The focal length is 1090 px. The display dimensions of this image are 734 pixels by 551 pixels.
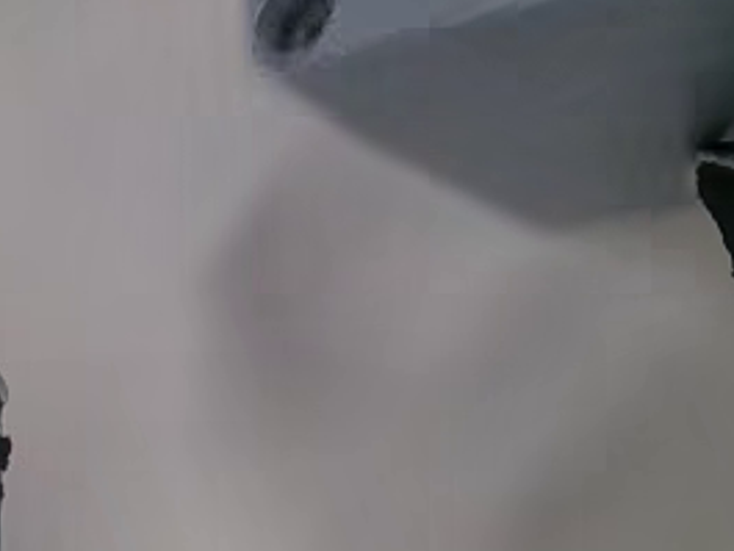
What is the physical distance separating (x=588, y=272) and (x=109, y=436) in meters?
0.060

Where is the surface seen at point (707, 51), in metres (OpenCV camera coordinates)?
(0.023, -0.015, 0.076)

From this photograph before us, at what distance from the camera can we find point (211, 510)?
124mm

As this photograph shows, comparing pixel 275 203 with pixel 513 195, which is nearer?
pixel 513 195

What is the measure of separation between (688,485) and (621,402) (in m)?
0.010

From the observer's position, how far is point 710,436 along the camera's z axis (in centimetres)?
11.0

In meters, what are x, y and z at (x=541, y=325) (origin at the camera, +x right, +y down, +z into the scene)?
(0.019, 0.005, 0.119)

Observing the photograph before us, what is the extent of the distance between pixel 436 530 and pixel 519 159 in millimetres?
43

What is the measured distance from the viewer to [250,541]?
4.78 inches

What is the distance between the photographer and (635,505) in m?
0.110

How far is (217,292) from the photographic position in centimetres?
13.5

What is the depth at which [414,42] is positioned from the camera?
0.074m

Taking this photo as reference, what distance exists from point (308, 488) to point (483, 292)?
0.029 m

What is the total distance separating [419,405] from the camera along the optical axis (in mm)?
121

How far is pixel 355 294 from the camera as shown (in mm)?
128

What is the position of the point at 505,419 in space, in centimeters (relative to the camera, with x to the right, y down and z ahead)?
(1.4, 1.5, 11.8)

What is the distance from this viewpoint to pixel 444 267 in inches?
4.94

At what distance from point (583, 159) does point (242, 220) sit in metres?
0.054

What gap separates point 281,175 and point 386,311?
24mm
